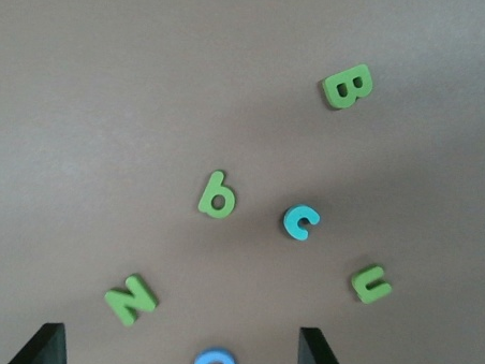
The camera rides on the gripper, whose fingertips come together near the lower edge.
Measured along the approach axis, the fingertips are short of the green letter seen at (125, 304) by 15.4 cm.
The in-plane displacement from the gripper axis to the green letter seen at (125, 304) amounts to 5.4 cm left and 3.9 cm down.
